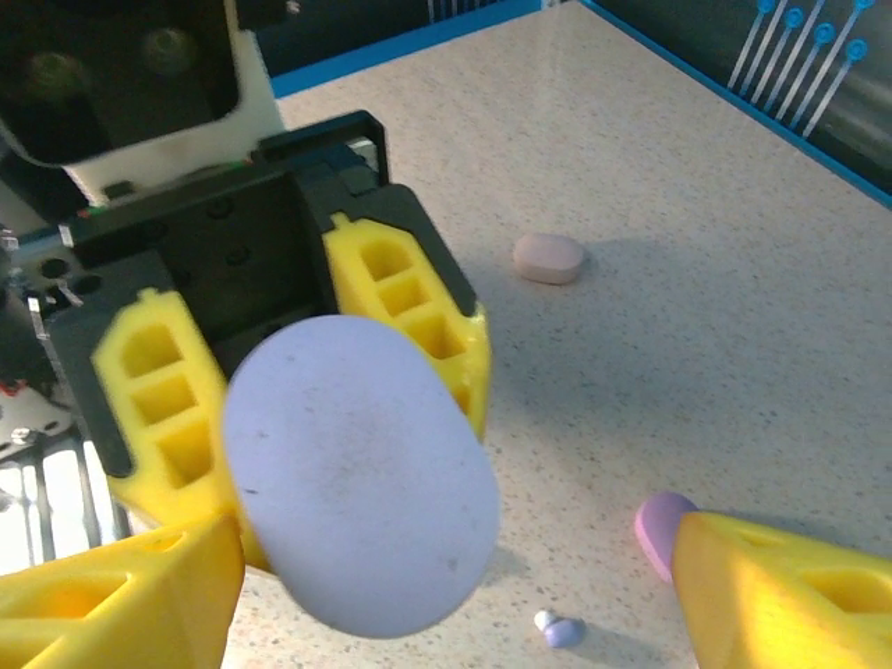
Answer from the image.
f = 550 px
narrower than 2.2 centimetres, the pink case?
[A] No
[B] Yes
[A]
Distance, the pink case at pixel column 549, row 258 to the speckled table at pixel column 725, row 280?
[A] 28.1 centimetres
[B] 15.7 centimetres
[B]
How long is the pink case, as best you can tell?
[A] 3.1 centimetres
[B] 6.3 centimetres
[B]
